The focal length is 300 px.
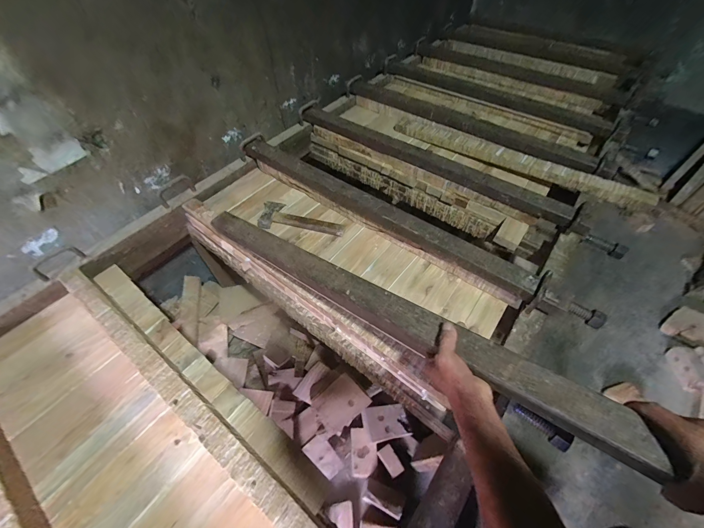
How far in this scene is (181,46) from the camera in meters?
0.886

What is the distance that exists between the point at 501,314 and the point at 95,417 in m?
0.998

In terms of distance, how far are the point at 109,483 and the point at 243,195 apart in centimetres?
89.4

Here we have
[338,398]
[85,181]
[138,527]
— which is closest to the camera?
[138,527]

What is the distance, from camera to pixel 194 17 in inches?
34.24

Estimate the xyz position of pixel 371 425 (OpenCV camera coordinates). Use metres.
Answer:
(0.077, 0.639, 1.183)

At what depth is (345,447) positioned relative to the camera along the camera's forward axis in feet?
4.051

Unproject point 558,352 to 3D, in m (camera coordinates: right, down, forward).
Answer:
(1.006, 0.431, 1.456)

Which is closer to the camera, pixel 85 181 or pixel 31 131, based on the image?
pixel 31 131

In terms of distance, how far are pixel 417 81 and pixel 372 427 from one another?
160.5 centimetres

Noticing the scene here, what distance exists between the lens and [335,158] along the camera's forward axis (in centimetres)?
131.0

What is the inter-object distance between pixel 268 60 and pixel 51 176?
0.788 meters

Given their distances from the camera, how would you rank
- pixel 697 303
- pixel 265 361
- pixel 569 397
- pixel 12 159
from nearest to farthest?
1. pixel 569 397
2. pixel 12 159
3. pixel 265 361
4. pixel 697 303

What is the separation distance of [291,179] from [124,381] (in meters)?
0.754

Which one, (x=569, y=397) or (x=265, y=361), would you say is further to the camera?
(x=265, y=361)

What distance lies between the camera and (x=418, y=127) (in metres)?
1.252

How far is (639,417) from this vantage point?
38.1cm

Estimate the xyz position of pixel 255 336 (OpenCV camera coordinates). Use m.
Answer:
(-0.430, 0.320, 1.322)

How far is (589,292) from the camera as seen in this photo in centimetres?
159.0

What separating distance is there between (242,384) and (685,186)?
8.791 feet

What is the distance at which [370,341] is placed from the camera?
0.696 metres

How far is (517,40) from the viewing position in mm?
1714

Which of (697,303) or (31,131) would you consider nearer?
(31,131)
